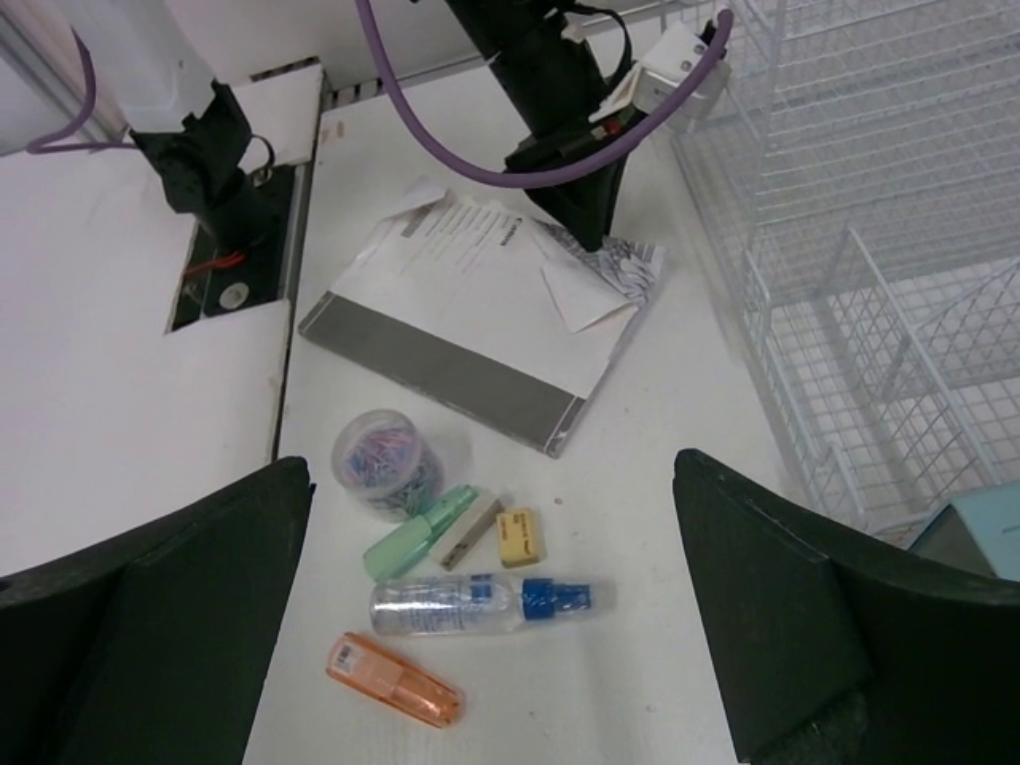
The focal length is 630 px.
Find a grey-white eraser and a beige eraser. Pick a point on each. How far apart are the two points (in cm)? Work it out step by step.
Grey-white eraser: at (475, 518), depth ≈ 39.3 cm
Beige eraser: at (515, 525), depth ≈ 39.1 cm
Difference in the image plane ≈ 2.5 cm
Depth difference = 39.3 - 39.1 = 0.2 cm
Total distance = √(difference in the image plane² + depth difference²) = √(2.5² + 0.2²) = 2.5 cm
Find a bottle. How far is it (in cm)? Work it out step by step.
Position in the image: (483, 604)
Opposite edges: (370, 606), (593, 602)
Span in pixels = √((593 - 370)² + (606 - 602)²) = 223 px
Physical span ≈ 12.9 cm
Depth = focal length × physical span / span in pixels = 630 × 12.9 / 223 = 36.4 cm
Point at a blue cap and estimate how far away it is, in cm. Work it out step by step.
Position in the image: (547, 598)
Opposite edges: (521, 600), (592, 600)
Span in pixels = 592 - 521 = 71 px
Physical span ≈ 3.9 cm
Depth = focal length × physical span / span in pixels = 630 × 3.9 / 71 = 34.6 cm
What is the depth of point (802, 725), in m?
0.085
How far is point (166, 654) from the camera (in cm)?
8.8
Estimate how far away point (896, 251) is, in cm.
44.7
